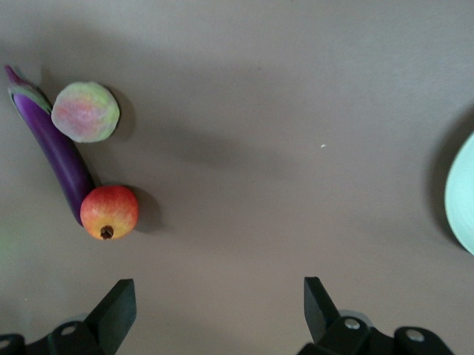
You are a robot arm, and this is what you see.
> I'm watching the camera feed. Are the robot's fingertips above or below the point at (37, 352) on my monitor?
Above
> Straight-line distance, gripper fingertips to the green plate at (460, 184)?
Roughly 299 mm
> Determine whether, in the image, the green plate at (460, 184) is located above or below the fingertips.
Above
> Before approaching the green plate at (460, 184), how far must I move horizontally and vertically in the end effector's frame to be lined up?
255 mm right, then 36 mm up
